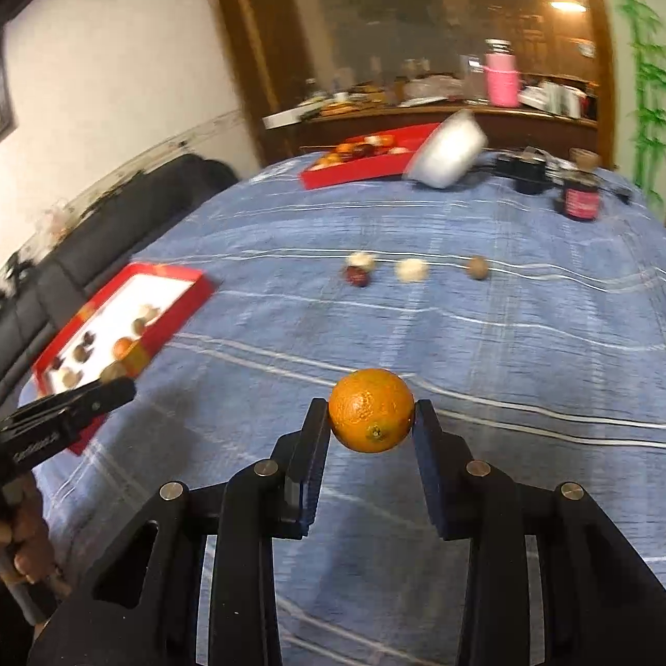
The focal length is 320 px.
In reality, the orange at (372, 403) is 3.0 centimetres wide.
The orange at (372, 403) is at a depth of 10.5 centimetres.
